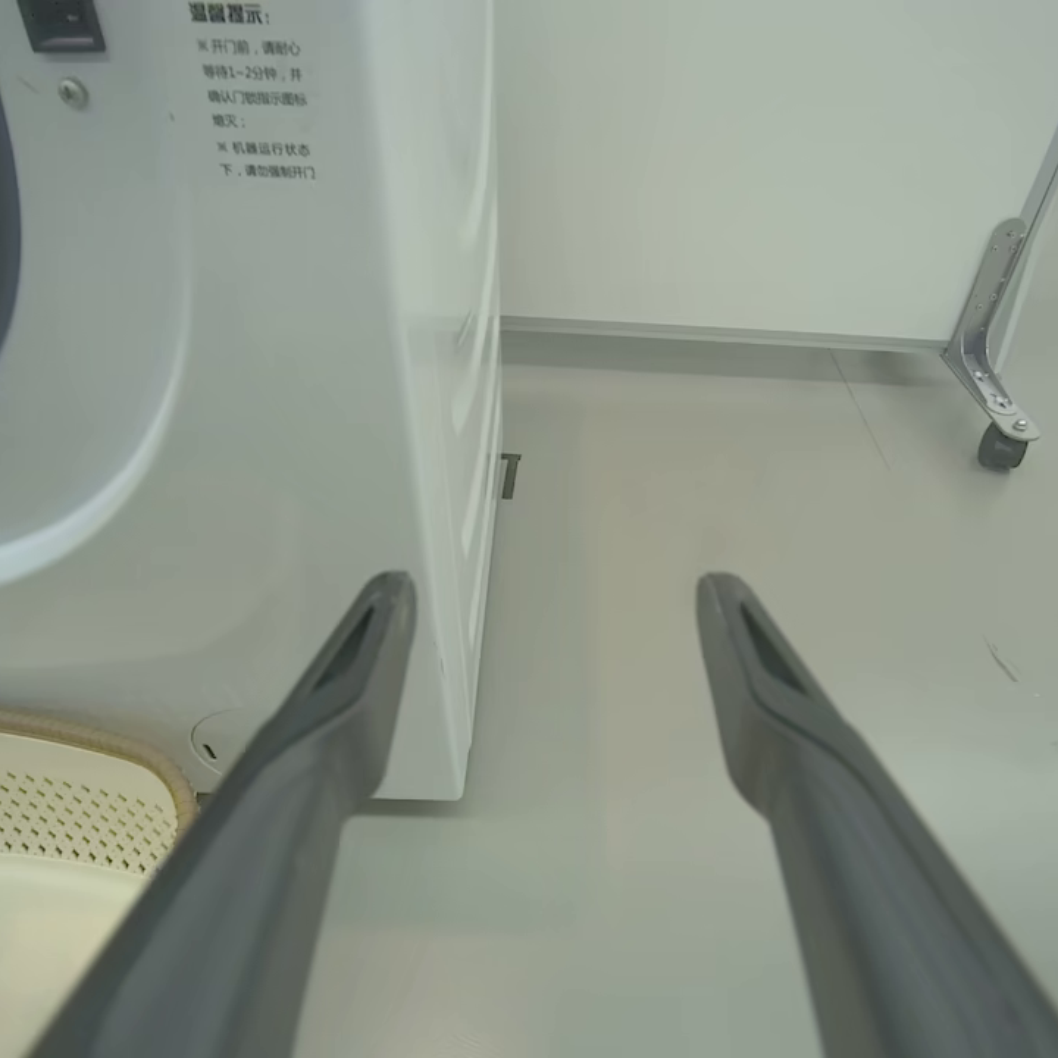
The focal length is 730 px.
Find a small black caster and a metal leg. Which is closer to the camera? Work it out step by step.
Small black caster: pixel (1001, 450), depth ≈ 78.1 cm
Metal leg: pixel (969, 354), depth ≈ 86.3 cm
Compare the depths: 78.1 < 86.3
Closer to the camera: small black caster
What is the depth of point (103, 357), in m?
0.27
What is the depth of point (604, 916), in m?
0.44
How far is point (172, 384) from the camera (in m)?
0.26
